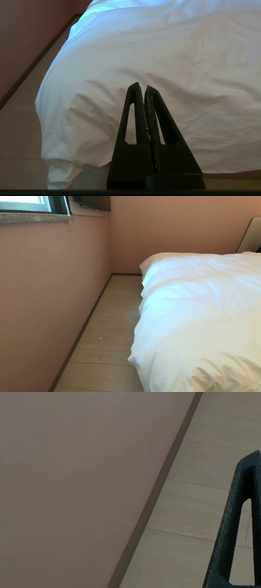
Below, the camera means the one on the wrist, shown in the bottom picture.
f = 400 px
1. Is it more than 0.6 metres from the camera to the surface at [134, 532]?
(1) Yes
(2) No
1
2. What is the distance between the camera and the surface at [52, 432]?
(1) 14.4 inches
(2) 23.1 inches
2
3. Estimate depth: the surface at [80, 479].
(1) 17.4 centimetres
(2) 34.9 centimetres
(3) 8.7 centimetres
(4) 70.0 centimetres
4
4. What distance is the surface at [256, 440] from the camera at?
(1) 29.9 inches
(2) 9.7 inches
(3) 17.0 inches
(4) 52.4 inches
4
